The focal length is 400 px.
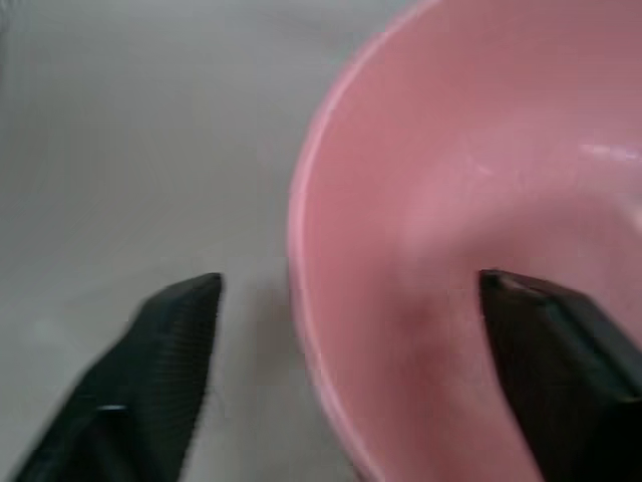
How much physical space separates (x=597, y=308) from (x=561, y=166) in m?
0.08

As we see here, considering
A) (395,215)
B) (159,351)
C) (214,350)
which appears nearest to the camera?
(159,351)

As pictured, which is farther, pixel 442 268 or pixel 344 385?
pixel 442 268

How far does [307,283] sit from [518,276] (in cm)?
4.9

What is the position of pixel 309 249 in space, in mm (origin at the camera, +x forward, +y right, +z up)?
(83, -1, -2)

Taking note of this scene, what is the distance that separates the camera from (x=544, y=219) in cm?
12.6

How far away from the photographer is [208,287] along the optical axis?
88 mm

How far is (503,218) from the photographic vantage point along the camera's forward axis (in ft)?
0.42

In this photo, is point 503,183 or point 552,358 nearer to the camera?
point 552,358

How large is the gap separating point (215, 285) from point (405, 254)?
0.175 feet

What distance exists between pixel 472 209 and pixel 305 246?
0.07m

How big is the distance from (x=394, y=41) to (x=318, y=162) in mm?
36

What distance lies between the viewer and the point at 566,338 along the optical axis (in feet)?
0.21

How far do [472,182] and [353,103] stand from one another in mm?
57

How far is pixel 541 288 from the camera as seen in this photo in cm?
7.8

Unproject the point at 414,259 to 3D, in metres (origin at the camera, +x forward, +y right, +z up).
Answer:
(0.113, 0.028, -0.005)

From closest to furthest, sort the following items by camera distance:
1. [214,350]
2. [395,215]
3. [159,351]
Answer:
[159,351] → [214,350] → [395,215]

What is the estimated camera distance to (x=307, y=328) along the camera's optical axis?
0.08 m

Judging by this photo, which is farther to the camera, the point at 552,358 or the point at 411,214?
the point at 411,214

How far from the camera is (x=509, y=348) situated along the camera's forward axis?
3.23 inches

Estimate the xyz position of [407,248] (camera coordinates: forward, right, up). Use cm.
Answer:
(11.3, 2.6, -0.2)

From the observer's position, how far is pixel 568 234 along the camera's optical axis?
124mm

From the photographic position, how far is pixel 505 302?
0.278ft
